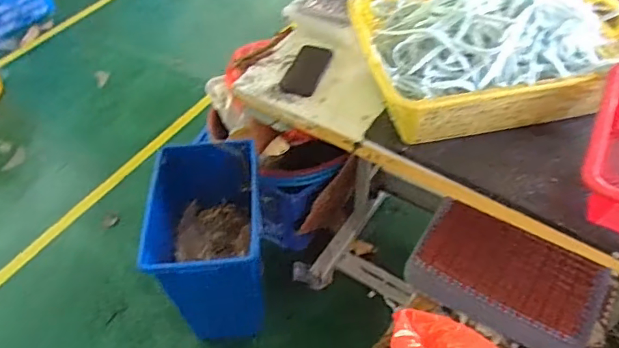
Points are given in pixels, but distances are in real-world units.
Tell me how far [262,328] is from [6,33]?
1655 millimetres

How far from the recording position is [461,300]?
0.94m

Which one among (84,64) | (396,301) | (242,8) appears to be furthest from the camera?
(242,8)

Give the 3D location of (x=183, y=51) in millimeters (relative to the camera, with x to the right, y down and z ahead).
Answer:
(-577, -563, 2237)

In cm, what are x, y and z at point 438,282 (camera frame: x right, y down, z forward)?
(25.2, 21.2, 94.3)

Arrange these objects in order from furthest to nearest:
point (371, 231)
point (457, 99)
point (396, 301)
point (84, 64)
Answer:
point (84, 64) → point (371, 231) → point (396, 301) → point (457, 99)

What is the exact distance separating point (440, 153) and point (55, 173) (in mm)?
1489

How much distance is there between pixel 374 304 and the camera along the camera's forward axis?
4.690 ft

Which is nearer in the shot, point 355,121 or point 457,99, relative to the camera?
point 457,99

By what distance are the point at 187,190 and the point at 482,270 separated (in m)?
0.79

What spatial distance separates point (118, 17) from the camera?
2.25 m

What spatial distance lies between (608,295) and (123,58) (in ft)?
6.63

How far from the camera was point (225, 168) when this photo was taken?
4.439 feet

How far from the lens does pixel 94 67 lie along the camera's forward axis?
2146 millimetres

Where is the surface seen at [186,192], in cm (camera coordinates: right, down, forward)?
(-33.6, 5.2, 133.9)

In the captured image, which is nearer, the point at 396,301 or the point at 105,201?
the point at 396,301

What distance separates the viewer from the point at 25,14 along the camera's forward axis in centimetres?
211.3

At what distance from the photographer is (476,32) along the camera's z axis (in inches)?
31.56

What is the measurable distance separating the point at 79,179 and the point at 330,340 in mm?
1109

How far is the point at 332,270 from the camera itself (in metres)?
1.45

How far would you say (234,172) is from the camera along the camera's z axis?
1352 mm

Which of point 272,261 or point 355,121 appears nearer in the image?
point 355,121

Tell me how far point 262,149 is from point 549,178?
2.227ft
